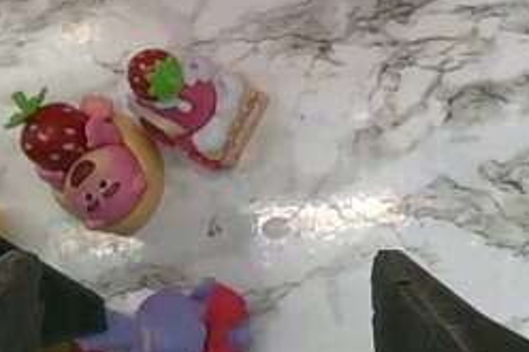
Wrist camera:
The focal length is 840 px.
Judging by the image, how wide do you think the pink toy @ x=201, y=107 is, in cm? 4.0
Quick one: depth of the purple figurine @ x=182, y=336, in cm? 33.5
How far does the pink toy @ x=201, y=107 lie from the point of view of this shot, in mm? 351
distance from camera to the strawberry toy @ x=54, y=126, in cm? 36.7
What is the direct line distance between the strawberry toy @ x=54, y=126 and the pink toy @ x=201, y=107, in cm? 6.7
